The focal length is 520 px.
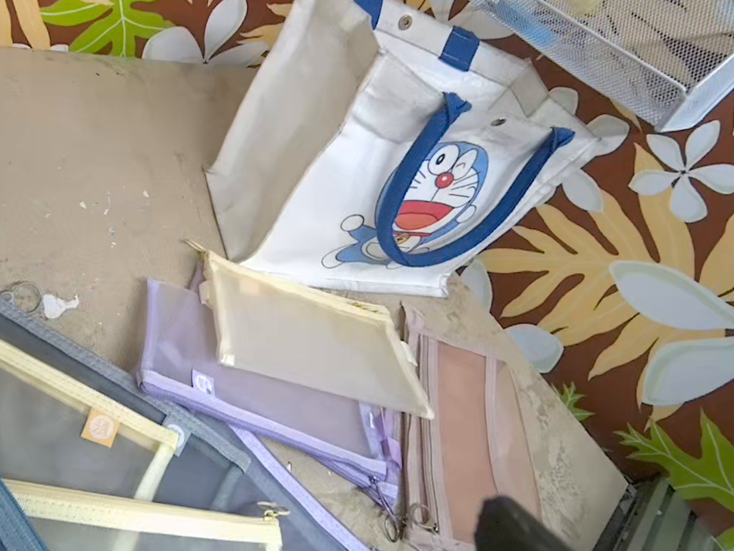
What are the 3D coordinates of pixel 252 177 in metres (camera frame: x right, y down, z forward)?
(-0.120, -0.096, 0.524)

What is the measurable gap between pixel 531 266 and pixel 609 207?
115 mm

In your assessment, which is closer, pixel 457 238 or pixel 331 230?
pixel 331 230

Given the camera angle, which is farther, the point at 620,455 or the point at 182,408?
the point at 620,455

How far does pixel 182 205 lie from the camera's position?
50.7cm

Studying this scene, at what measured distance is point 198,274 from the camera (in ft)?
1.507

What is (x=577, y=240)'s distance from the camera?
2.473 ft

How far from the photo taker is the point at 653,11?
664 mm

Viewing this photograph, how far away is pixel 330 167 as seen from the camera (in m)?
0.446

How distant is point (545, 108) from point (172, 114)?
0.412 metres

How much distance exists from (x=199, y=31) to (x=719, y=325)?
27.83 inches

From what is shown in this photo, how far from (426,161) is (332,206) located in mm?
91

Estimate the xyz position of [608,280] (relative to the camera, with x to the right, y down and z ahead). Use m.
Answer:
(0.280, 0.001, 0.744)

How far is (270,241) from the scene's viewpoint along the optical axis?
1.577 feet

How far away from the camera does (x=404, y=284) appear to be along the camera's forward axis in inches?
25.77

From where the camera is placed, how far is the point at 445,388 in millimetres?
565

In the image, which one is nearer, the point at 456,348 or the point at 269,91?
the point at 269,91
